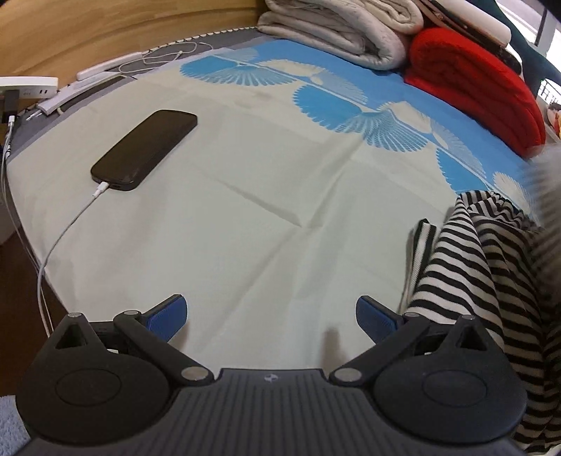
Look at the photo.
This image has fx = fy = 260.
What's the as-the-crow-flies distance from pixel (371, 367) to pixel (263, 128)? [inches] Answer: 13.4 inches
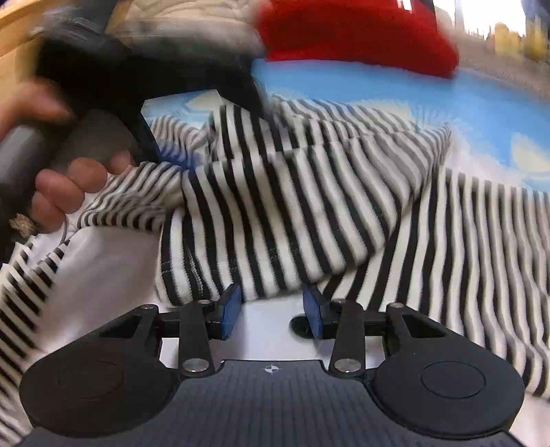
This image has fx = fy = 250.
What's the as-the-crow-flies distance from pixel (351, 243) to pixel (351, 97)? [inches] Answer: 14.2 inches
